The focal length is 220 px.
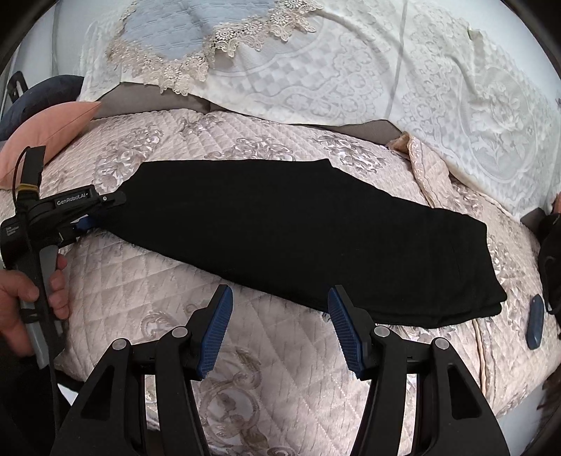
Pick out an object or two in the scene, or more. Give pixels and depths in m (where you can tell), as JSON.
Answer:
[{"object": "pink quilted bedspread", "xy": [147, 287], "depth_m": 0.178}, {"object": "pink cushion", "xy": [45, 140]}, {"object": "white lace cover", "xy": [386, 71]}]

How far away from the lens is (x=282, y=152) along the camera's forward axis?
367 millimetres

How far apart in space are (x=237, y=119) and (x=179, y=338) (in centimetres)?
51.7

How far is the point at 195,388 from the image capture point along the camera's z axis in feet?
0.430

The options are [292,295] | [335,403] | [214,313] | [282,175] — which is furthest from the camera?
[282,175]

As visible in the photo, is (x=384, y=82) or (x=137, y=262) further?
(x=384, y=82)

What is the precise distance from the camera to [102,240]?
0.204m

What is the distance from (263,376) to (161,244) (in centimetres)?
16.6

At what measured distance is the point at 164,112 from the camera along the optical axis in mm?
492

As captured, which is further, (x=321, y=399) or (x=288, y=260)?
(x=288, y=260)

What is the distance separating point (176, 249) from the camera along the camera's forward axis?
0.206m

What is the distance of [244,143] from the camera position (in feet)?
1.242

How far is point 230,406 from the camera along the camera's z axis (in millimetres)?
127

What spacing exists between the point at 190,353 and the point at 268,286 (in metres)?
0.127

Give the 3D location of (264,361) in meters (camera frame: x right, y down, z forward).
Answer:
(-0.011, 0.102, 0.153)

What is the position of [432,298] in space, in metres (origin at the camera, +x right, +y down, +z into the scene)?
(0.168, 0.068, 0.185)

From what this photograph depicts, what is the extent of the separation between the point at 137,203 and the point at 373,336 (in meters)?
0.299

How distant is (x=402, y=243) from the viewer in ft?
0.756
